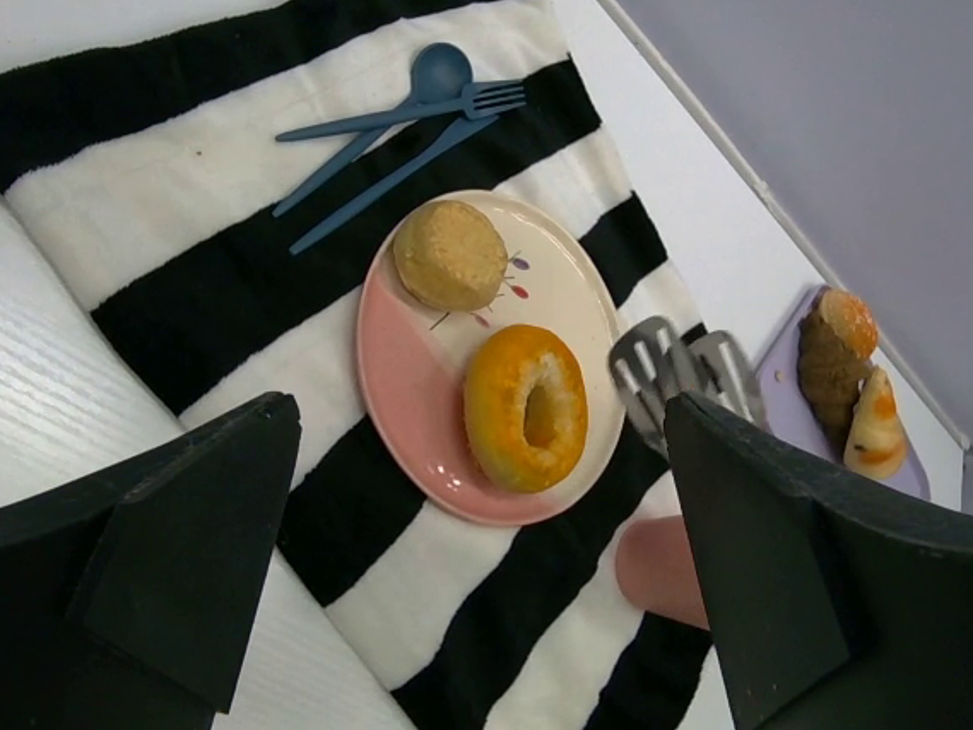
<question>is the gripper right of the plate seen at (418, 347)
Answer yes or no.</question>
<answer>yes</answer>
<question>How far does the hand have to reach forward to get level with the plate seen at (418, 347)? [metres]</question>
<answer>0.154m</answer>
